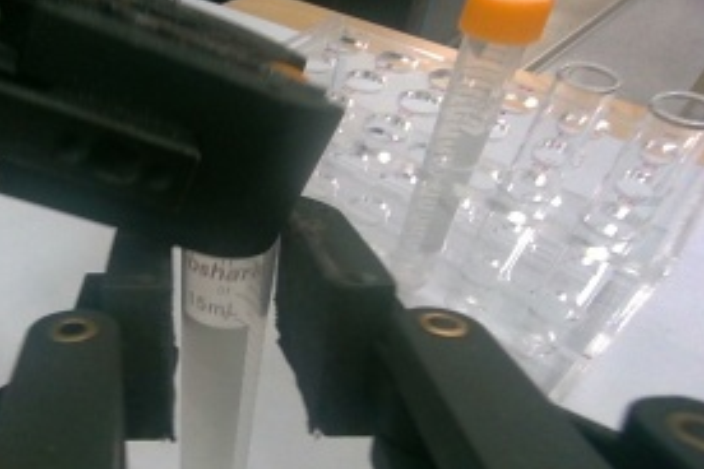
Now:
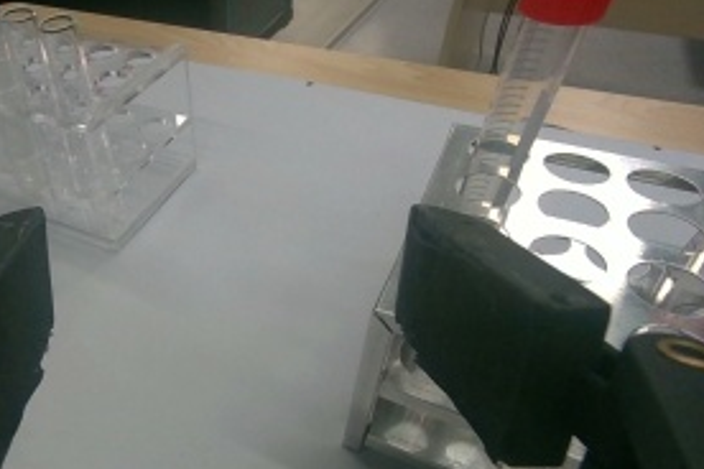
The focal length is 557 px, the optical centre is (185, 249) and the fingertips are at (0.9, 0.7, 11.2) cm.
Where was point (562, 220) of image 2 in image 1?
out of view
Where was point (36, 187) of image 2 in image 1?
[415, 283]
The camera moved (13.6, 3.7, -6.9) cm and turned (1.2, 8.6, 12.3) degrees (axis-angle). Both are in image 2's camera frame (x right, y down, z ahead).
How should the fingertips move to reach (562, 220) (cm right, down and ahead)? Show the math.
Match in image 1: out of view, so can't triangulate
Estimated depth ≈ 16.1 cm
Right of the camera = (x − centre x) × depth ÷ focal length = (562 − 185) × 16.1 ÷ 557 = 10.9 cm
Down from the camera = (y − centre y) × depth ÷ focal length = (220 − 249) × 16.1 ÷ 557 = -0.8 cm
From the fingertips = (right, down, depth) − fingertips = (10.9, -0.8, 16.1) − (0.9, 0.7, 11.2) = (10.0, -1.5, 4.9) cm
Between the fingers? no
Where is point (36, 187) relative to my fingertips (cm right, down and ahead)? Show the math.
Match in image 1: (415, 283)
Lens distortion: small
With the camera's turn undone = (415, 283) rotated by (-1.2, -8.6, -12.3) degrees = (326, 254)
Disparity in x = 326 − 36 = 290 px
Pixels from centre = 326 − 185 = 141 px
Depth = (focal length × move right − pixels from centre × move ahead) ÷ disparity = (557 × 13.6 − 141 × (-6.9)) ÷ 290 = (7575.2 − (-972.9)) ÷ 290 = 8548.1 ÷ 290 = 29.5 cm
Right of the camera = (x − centre x) × depth ÷ focal length = (36 − 185) × 29.5 ÷ 557 = -7.9 cm
Down from the camera = (y − centre y) × depth ÷ focal length = (187 − 249) × 29.5 ÷ 557 = -3.3 cm
From the fingertips = (right, down, depth) − fingertips = (-7.9, -3.3, 29.5) − (0.9, 0.7, 11.2) = (-8.8, -4.0, 18.3) cm
Between the fingers? no
